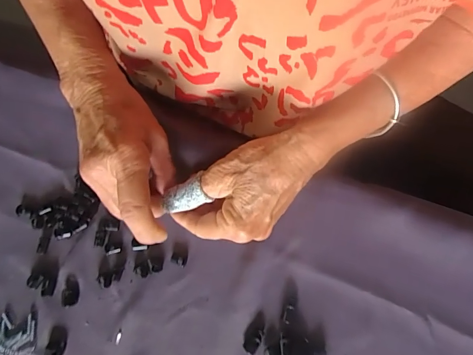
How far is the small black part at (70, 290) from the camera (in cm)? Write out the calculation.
Edge pixels: (72, 274), (69, 306)
Real size ~ 2.8 cm
Apparent size = sqrt((72 - 69)**2 + (306 - 274)**2) = 32 px
Focal length ~ 350 px
Depth = focal length * real size / apparent size = 350 * 2.8 / 32 = 30.6 cm
